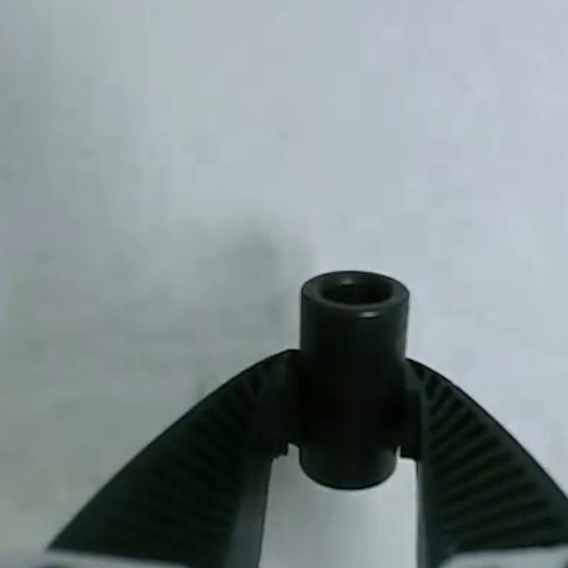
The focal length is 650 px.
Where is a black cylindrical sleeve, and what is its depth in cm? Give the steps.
Position in the image: (351, 345)
Opposite edges: (350, 490), (360, 272)
Apparent size = sqrt((360 - 350)^2 + (490 - 272)^2) = 218 px
Real size: about 4.3 cm
Distance = focal length * real size / apparent size = 650 * 4.3 / 218 = 12.8 cm
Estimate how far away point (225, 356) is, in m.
0.151
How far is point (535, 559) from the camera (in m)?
0.079
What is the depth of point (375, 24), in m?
0.161
